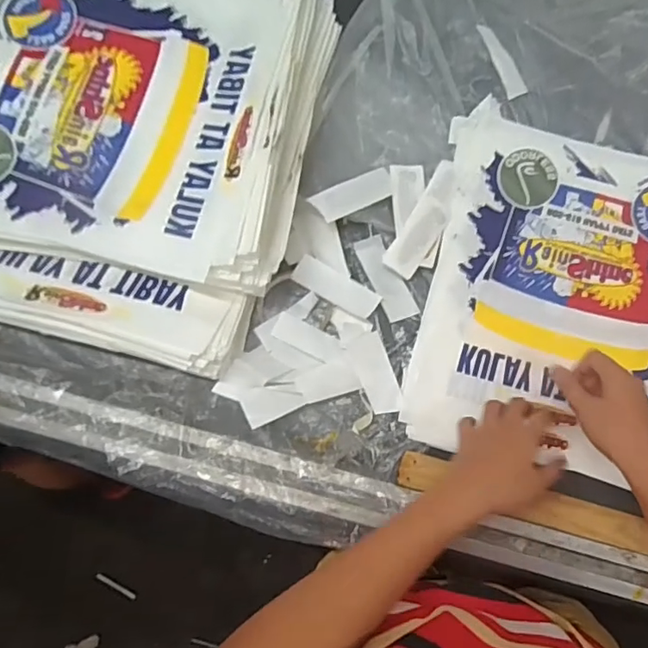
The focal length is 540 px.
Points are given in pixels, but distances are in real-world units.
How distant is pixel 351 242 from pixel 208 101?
0.689 feet

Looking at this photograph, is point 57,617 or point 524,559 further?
point 57,617

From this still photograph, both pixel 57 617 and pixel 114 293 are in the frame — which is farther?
pixel 57 617

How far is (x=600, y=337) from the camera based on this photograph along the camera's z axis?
0.60 meters

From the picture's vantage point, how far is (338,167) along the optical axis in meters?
0.66

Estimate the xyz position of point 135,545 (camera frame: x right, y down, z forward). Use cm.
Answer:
(-45.6, 56.4, 139.9)

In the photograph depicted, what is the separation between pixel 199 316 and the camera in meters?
0.62

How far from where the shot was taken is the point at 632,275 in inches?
23.64

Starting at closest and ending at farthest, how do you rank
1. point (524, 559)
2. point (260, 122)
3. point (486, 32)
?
point (524, 559)
point (260, 122)
point (486, 32)

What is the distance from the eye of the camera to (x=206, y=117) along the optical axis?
25.34 inches

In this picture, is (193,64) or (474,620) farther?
(193,64)

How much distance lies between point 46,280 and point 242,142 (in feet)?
0.83

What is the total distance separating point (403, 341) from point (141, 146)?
0.35m

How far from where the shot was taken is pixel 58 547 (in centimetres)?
139.6

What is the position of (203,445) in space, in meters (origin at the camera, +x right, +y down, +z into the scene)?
(-0.124, 0.136, 0.608)

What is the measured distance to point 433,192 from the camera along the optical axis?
65.0 centimetres

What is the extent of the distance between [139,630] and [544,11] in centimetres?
154.6

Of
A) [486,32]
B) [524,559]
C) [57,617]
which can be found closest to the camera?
[524,559]

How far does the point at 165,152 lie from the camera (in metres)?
0.65

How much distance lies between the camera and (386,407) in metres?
0.61

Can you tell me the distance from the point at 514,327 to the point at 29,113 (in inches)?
22.66

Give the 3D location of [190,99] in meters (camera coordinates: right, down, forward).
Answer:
(-0.135, -0.236, 0.656)

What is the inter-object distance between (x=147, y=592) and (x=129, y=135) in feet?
3.87
